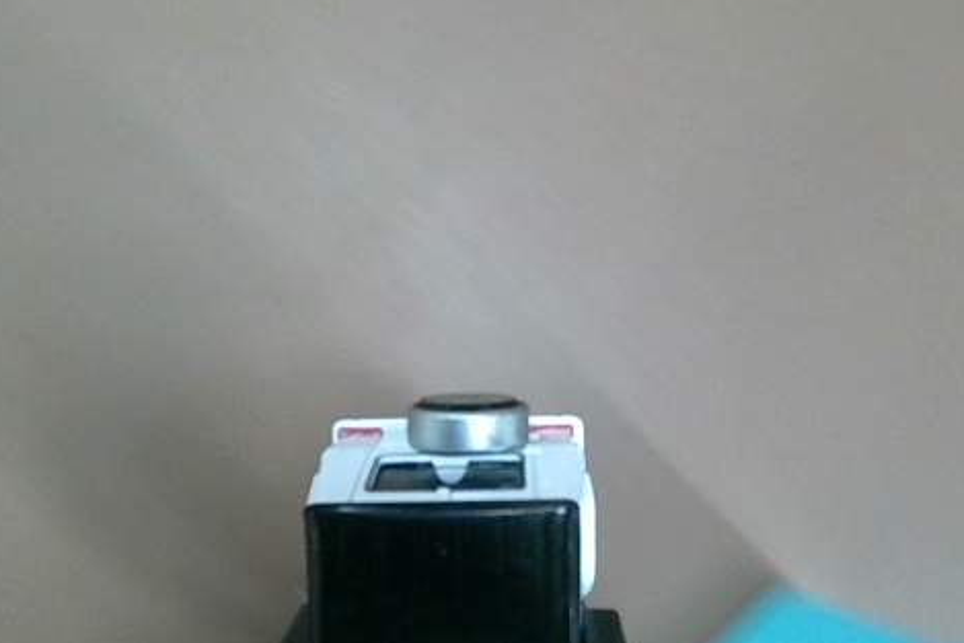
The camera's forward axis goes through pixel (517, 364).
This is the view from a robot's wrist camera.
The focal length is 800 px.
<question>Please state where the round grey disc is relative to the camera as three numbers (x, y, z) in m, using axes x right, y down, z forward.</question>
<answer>(-0.008, 0.009, 0.131)</answer>
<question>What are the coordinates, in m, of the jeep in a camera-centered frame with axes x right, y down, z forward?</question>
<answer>(-0.027, 0.017, 0.129)</answer>
